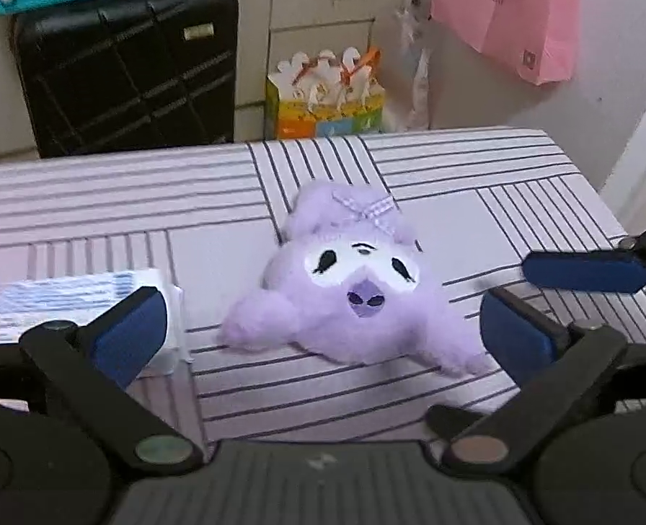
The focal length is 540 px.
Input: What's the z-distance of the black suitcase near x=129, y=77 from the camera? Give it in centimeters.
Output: 71.4
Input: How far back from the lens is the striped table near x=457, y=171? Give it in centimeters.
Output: 31.8
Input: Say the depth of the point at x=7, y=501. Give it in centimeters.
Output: 4.8
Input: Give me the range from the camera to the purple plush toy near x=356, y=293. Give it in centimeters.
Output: 20.9
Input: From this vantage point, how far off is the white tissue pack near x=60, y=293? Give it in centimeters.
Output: 20.1
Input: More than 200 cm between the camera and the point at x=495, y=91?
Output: no
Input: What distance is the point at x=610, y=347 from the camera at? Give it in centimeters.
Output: 9.1
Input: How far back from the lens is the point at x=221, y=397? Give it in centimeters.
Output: 21.1
